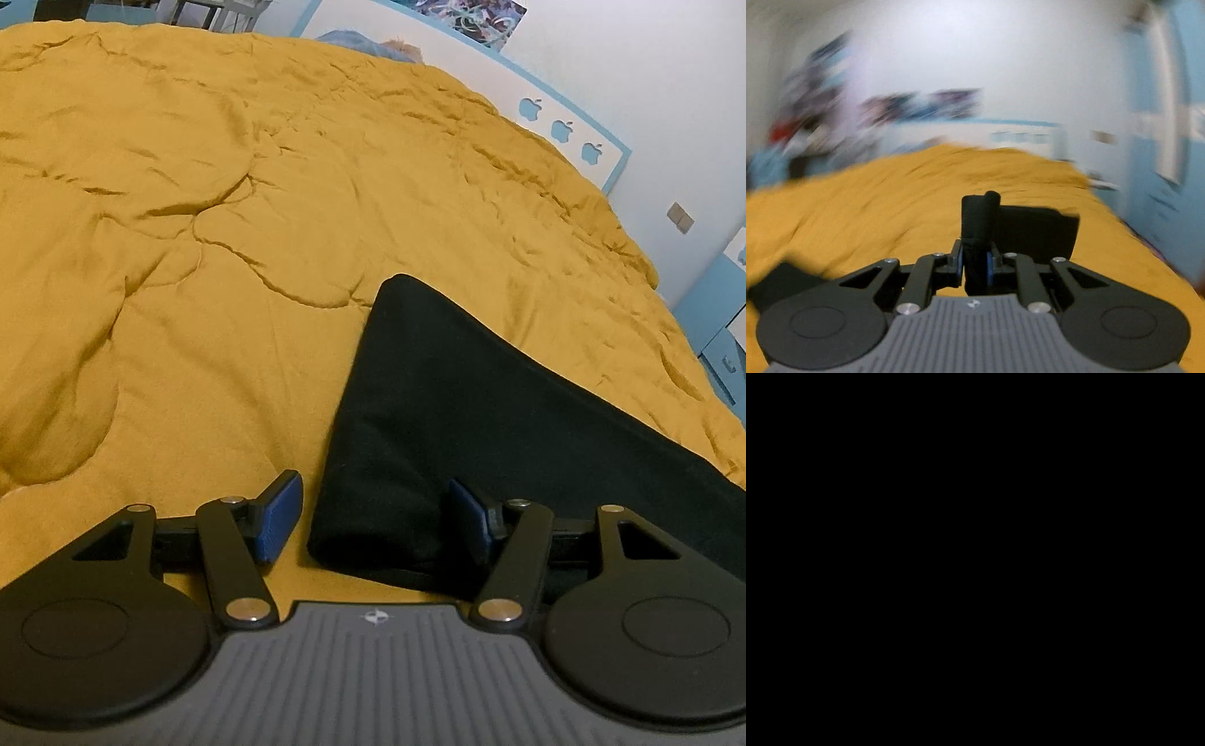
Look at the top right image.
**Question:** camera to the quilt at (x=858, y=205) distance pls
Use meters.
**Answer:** ~0.691m.

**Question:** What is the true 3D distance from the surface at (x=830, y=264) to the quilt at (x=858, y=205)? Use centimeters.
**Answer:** ~39.1cm.

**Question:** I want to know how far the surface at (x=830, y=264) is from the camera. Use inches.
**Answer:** ~13.1in.

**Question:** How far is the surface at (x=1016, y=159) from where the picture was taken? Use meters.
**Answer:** ~1.391m.

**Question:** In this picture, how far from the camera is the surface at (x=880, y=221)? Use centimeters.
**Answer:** ~56.5cm.

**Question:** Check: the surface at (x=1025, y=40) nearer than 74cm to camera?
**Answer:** No.

